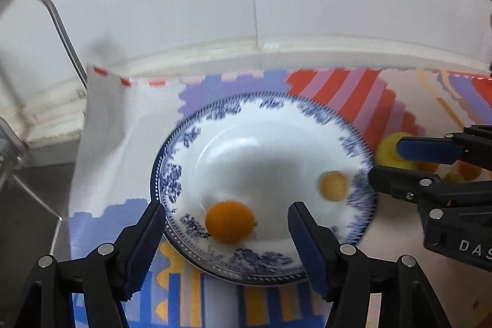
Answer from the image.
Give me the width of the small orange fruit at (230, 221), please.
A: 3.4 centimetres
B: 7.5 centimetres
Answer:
A
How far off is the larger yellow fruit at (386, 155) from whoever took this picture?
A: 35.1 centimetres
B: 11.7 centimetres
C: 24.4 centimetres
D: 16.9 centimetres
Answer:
D
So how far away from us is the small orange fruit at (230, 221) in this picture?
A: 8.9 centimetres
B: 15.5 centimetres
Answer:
B
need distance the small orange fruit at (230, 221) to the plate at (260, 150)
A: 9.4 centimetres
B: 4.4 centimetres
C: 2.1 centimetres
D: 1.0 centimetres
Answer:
A
